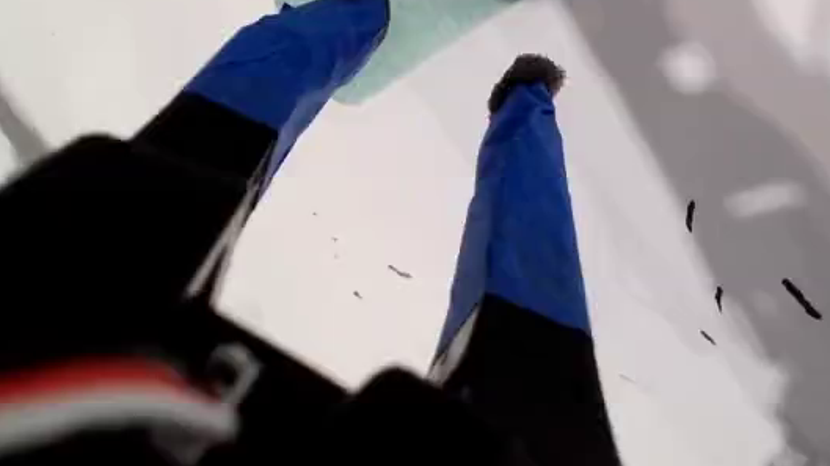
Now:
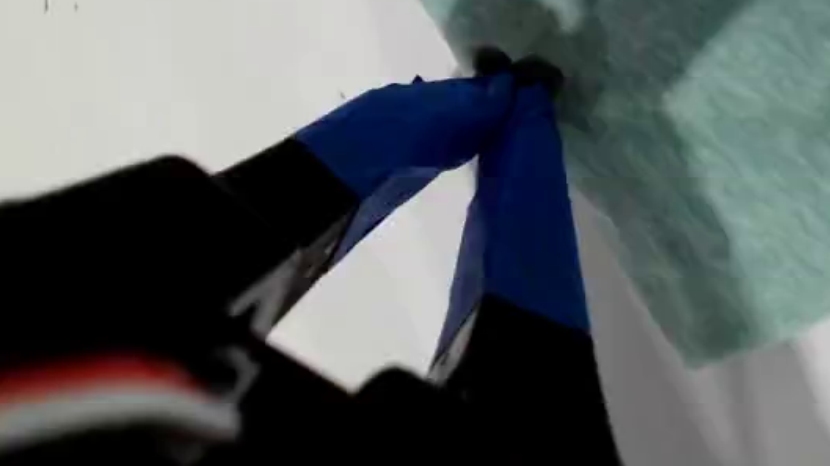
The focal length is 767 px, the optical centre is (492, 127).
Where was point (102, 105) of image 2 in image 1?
out of view
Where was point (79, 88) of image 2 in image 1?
out of view
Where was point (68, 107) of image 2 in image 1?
out of view
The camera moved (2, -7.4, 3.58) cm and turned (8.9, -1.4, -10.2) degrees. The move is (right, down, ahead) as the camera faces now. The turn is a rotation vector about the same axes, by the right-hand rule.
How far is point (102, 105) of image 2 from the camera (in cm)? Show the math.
Same point in image 1: out of view, so can't triangulate
Depth by eye ≈ 27.5 cm
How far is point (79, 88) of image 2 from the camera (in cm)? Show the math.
Same point in image 1: out of view, so can't triangulate
Depth by eye ≈ 28.0 cm
